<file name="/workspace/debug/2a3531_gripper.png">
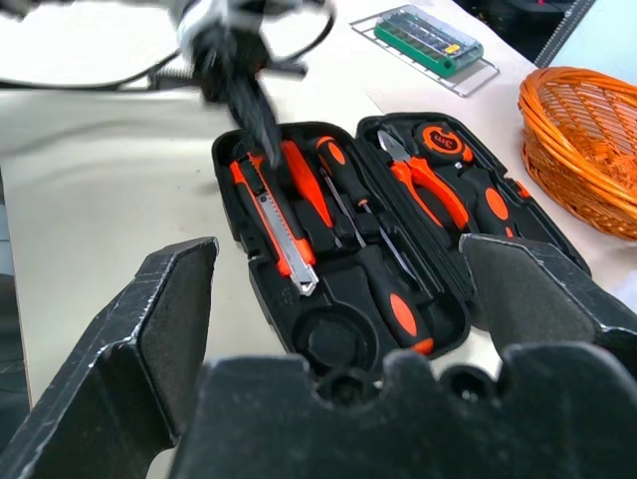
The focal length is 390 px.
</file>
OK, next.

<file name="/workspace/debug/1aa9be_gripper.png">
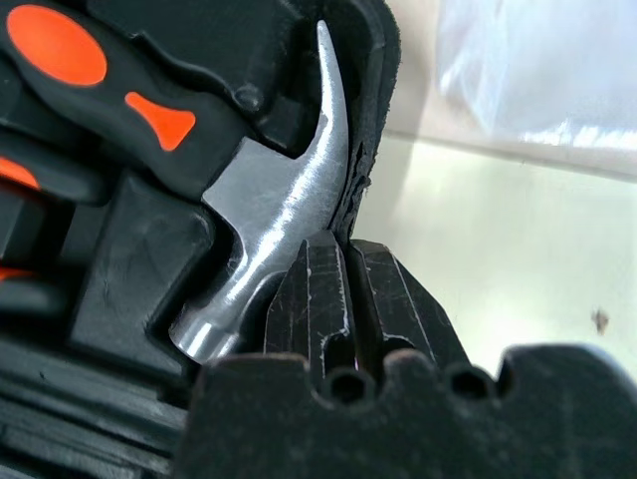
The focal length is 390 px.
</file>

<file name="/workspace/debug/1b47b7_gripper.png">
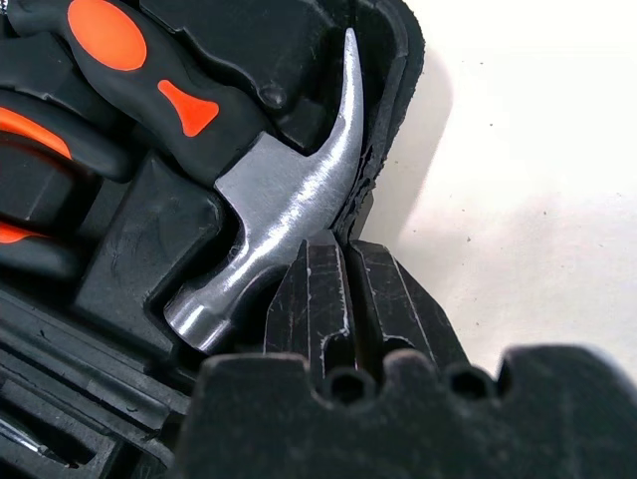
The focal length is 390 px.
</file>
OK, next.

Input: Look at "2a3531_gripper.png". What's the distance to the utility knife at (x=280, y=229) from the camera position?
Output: Around 11.6 inches.
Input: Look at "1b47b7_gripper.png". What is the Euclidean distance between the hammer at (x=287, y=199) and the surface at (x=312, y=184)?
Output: Close to 0.4 inches.
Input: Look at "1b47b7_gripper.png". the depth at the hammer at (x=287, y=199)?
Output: 4.6 inches, roughly.
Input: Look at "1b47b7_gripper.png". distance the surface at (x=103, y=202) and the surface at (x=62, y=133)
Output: My estimate is 1.0 inches.
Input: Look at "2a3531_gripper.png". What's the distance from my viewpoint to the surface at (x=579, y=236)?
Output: I'd say 15.6 inches.
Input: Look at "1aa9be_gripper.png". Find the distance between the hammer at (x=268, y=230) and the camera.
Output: Around 4.4 inches.
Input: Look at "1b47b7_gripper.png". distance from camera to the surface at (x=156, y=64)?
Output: Depth: 4.7 inches.
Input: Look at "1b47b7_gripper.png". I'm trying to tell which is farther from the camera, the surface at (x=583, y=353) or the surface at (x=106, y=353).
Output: The surface at (x=106, y=353), by depth.
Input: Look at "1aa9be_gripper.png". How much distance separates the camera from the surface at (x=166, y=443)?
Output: Maybe 4.1 inches.
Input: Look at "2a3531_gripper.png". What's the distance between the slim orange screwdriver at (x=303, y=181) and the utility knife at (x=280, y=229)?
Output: 2.3 inches
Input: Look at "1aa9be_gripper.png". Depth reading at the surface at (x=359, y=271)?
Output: The surface at (x=359, y=271) sits about 3.7 inches away.
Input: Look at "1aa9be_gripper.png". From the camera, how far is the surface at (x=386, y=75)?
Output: Estimated at 4.6 inches.
